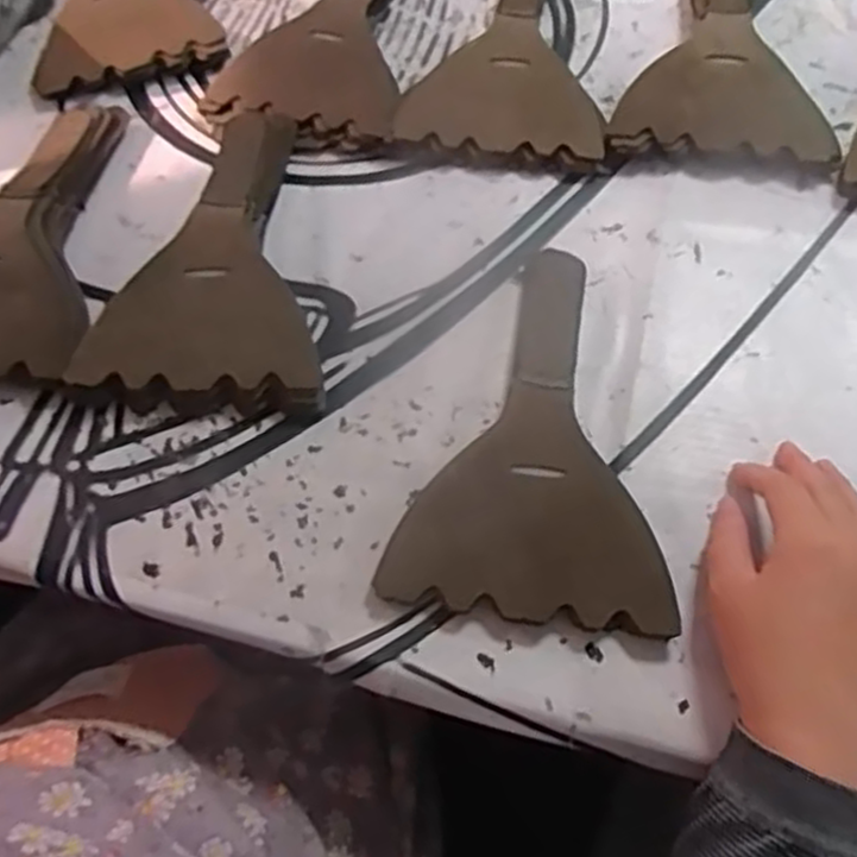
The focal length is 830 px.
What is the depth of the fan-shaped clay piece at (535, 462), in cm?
47.2
